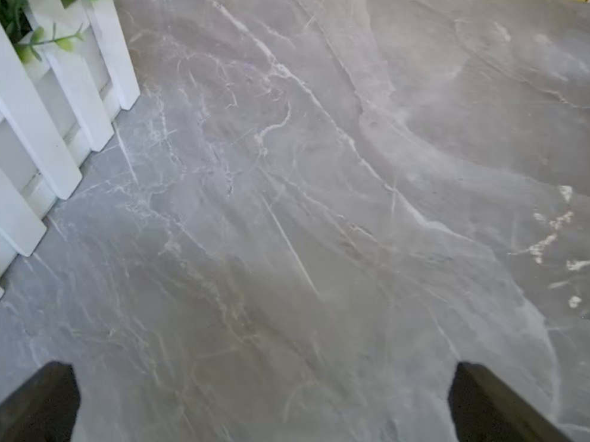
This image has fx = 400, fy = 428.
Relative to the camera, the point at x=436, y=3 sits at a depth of 14.0in.
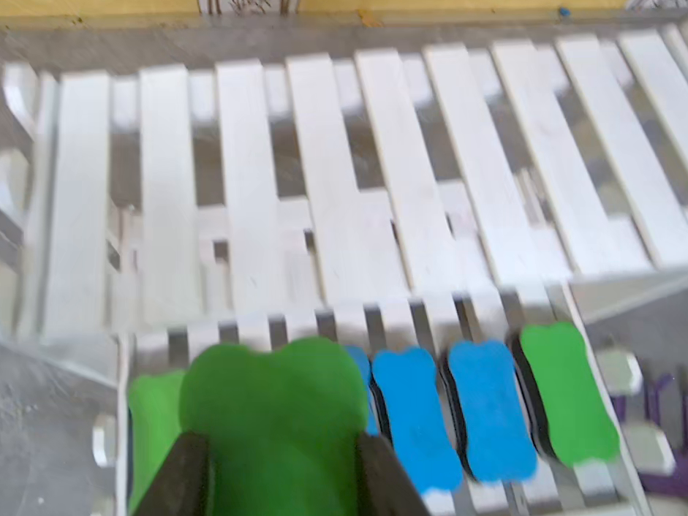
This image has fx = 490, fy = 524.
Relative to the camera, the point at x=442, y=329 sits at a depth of 13.2in.
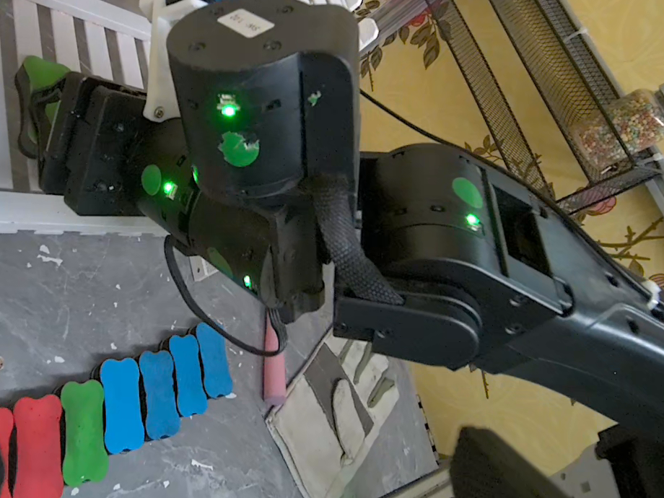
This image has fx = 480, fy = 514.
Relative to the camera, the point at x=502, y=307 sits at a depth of 8.4in.
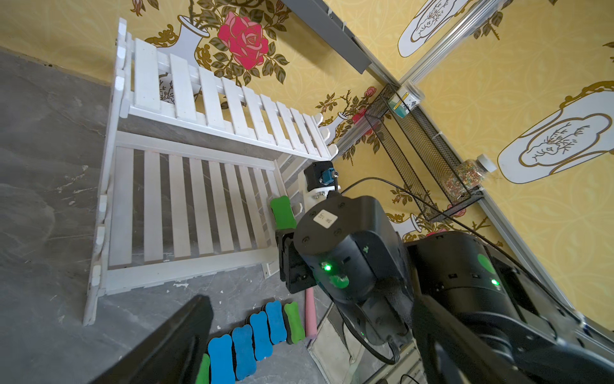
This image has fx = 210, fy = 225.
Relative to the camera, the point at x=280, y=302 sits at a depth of 19.1in.
